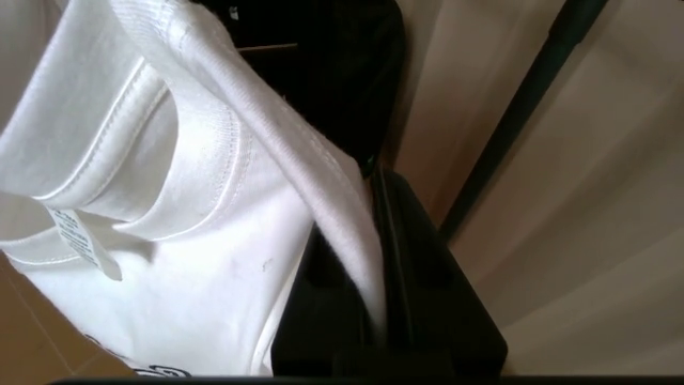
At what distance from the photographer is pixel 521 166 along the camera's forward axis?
61.7cm

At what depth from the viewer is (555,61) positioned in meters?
0.262

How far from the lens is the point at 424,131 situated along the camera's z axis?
74.7 cm

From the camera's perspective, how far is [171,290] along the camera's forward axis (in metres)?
0.185

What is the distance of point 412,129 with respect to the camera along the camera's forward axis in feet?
2.550
